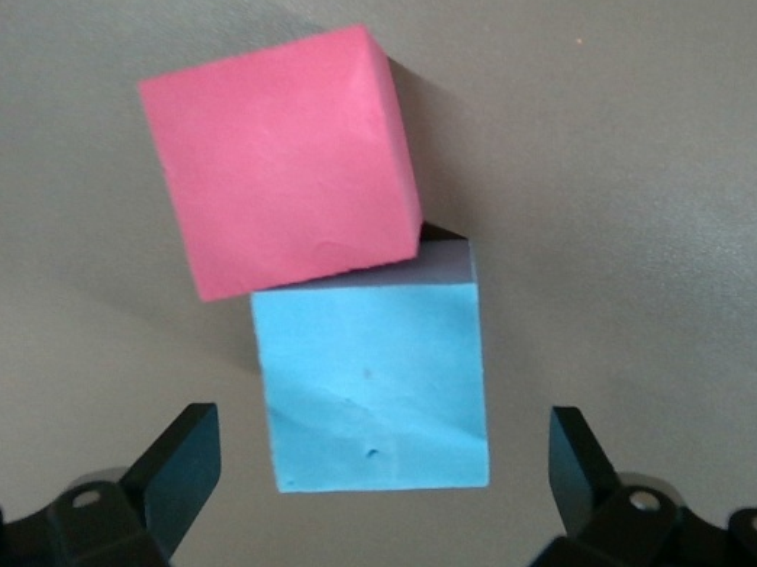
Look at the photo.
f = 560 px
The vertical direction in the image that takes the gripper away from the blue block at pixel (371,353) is down.
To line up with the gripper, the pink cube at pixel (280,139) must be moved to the right in this image.
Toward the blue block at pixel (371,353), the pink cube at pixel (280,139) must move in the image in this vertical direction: down.
